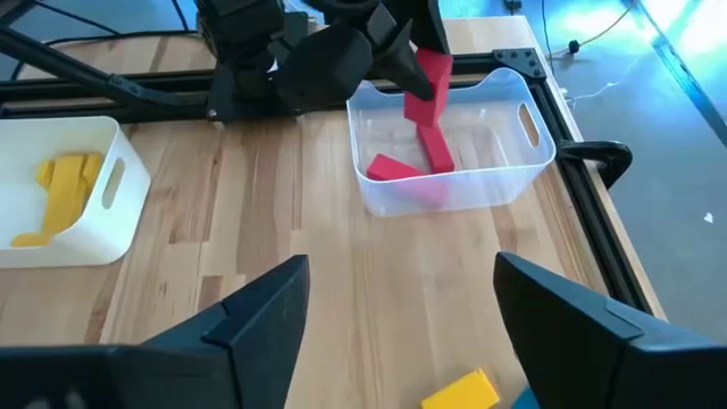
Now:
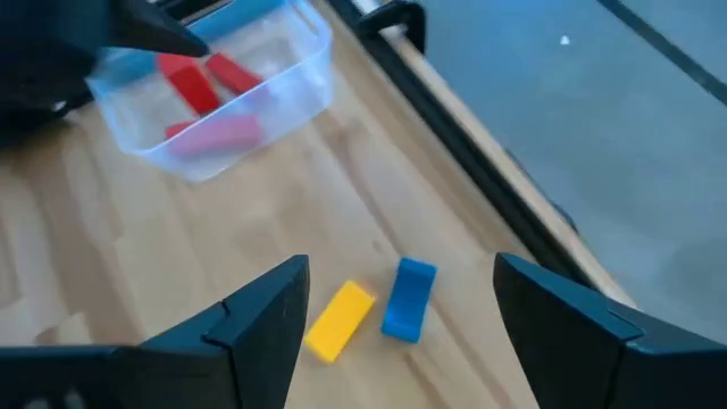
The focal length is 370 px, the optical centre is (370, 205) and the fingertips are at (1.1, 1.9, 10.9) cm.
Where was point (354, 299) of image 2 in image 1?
[480, 388]
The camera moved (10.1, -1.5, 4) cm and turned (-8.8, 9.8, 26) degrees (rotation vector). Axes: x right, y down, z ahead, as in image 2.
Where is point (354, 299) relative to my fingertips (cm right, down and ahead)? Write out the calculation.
In image 1: (480, 388)
Lens distortion: small
Corrected for the turn = (480, 388) rotated by (8.8, -9.8, -26) degrees = (462, 271)
Disparity in x = 462 - 354 = 108 px
Pixels from centre = 462 - 370 = 92 px
Depth = (focal length · move right - pixels from centre · move ahead) / disparity = (370 · 10.1 - 92 · 4) / 108 = (3737 - 368) / 108 = 3369 / 108 = 31.2 cm
Right of the camera = (x - centre x) · depth / focal length = (354 - 370) · 31.2 / 370 = -1.3 cm
Down from the camera = (y - centre y) · depth / focal length = (299 - 205) · 31.2 / 370 = 7.9 cm
From the fingertips = (right, down, depth) - fingertips = (-1.3, 7.9, 31.2) - (1.1, 1.9, 10.9) = (-2.4, 6.0, 20.3) cm
Between the fingers? no
